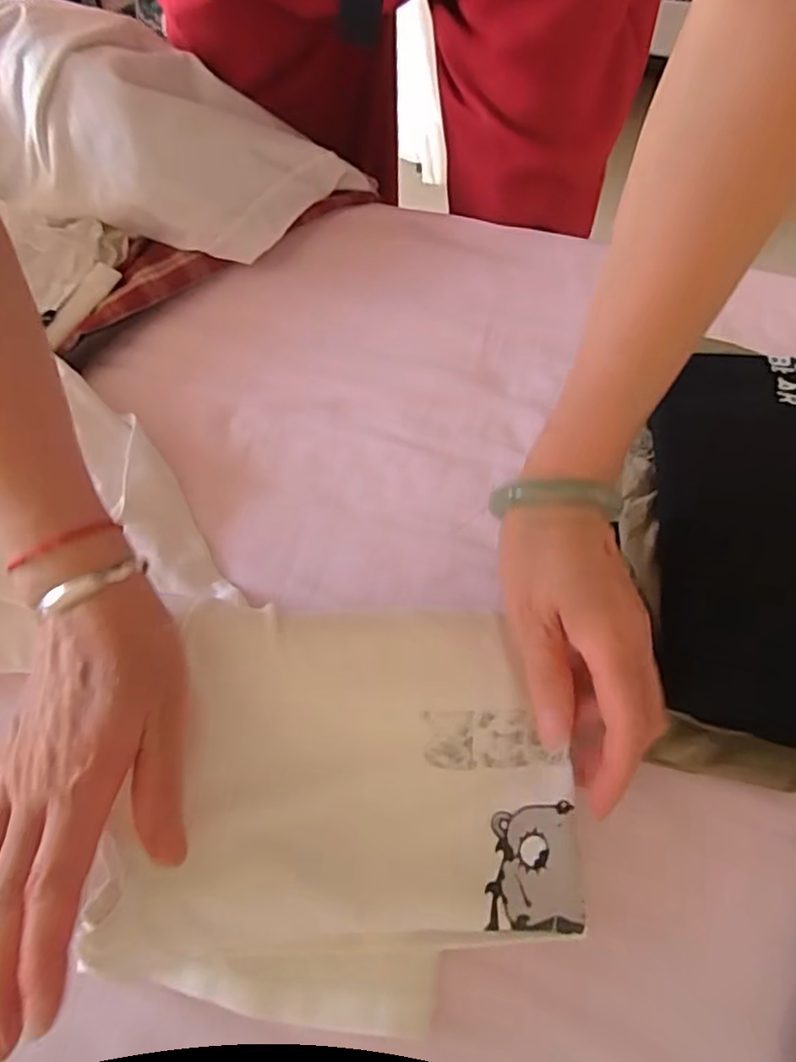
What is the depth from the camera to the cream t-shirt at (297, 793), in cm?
29.2
